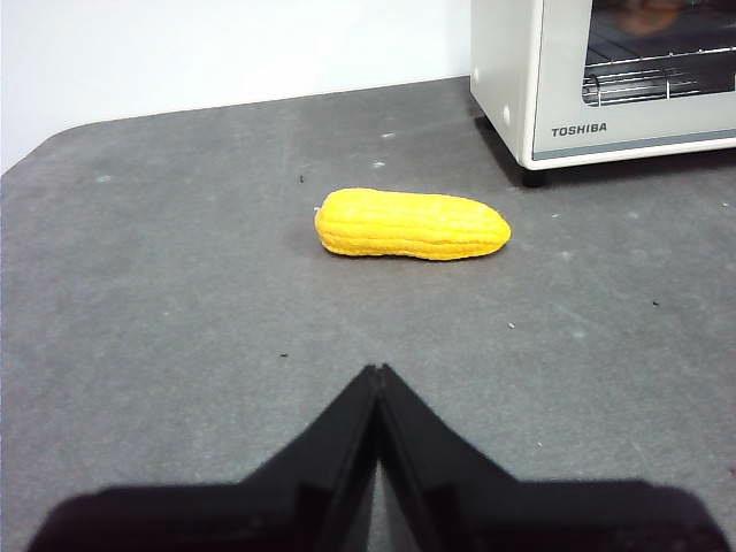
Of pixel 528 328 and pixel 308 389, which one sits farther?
pixel 528 328

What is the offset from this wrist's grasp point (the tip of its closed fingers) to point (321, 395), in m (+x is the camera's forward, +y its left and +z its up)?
(0.153, 0.030, -0.033)

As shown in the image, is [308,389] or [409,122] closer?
[308,389]

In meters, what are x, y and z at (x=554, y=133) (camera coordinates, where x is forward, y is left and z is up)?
(0.396, -0.134, 0.108)

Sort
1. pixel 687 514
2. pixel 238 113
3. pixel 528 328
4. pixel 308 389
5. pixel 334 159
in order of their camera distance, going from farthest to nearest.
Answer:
1. pixel 238 113
2. pixel 334 159
3. pixel 528 328
4. pixel 308 389
5. pixel 687 514

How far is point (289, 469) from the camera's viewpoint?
0.08 metres

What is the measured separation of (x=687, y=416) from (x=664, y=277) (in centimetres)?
11.1

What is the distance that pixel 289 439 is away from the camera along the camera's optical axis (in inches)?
10.06

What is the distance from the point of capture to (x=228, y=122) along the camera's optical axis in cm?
66.8

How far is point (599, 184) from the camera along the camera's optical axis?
16.93 inches

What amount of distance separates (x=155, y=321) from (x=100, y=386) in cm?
5.7

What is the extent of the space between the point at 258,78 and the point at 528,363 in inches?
23.53

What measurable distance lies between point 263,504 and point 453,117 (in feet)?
1.93

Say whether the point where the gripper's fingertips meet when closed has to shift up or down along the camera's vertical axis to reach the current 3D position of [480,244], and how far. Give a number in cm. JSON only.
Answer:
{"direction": "up", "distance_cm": 5.2}

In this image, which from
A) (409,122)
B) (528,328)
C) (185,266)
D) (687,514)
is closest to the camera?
(687,514)

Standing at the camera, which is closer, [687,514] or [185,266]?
[687,514]

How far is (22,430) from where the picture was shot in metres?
0.28

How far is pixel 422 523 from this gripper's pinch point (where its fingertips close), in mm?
51

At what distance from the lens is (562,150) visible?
404 millimetres

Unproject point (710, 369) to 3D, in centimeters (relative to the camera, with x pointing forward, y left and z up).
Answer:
(26.4, -16.7, -4.7)

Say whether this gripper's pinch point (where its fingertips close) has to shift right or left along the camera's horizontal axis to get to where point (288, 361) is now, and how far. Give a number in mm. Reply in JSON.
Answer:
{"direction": "left", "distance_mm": 52}

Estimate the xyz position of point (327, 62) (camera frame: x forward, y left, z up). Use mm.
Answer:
(718, 68, 294)

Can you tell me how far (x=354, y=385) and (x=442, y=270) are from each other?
247 mm

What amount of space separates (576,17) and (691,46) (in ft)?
0.29

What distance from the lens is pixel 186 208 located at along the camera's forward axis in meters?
0.47

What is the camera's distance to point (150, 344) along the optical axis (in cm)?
32.4

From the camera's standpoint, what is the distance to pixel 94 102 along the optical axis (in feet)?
2.34
